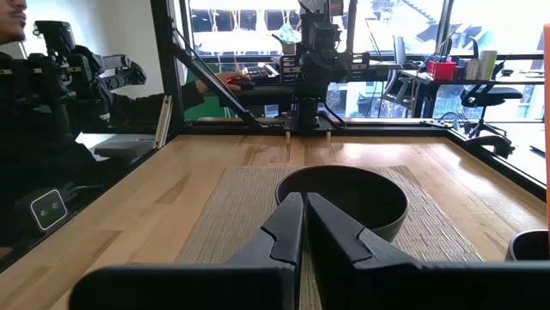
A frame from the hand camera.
Between the surface at (476,102) and the surface at (485,94), the distance is thirteen centimetres.
Along the optical axis, the surface at (392,36) lies beyond the surface at (45,257) by two hundred eighty-six centimetres.
Along the camera's viewing axis, the surface at (33,250) is thirty-three centimetres out.
The estimated depth of the surface at (485,94) from the camera is two hundred seventy centimetres.
